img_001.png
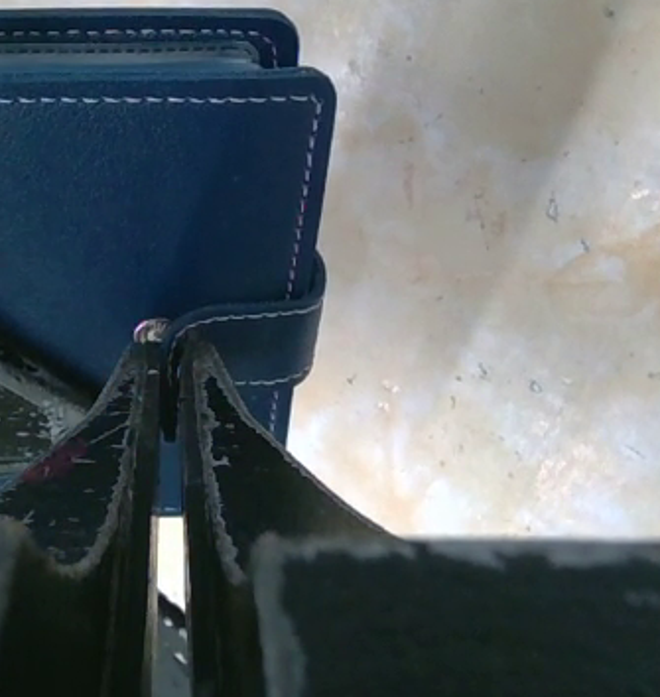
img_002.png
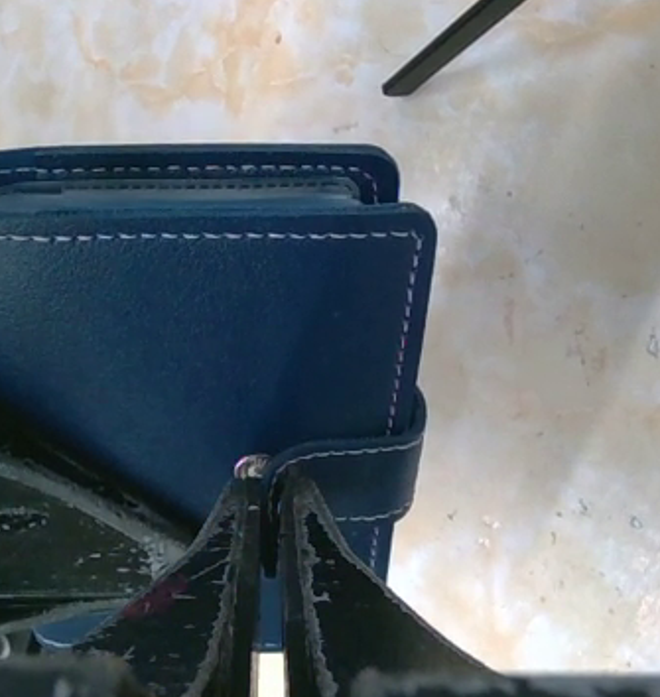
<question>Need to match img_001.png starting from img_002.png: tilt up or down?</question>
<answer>down</answer>
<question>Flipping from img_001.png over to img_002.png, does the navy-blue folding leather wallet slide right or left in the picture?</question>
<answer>right</answer>
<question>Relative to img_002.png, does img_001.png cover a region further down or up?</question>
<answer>down</answer>
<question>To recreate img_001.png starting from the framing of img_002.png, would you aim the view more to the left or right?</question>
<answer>right</answer>
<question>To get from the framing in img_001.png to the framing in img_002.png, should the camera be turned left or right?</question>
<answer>left</answer>
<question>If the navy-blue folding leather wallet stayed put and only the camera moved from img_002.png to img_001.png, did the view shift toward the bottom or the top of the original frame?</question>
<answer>the bottom</answer>
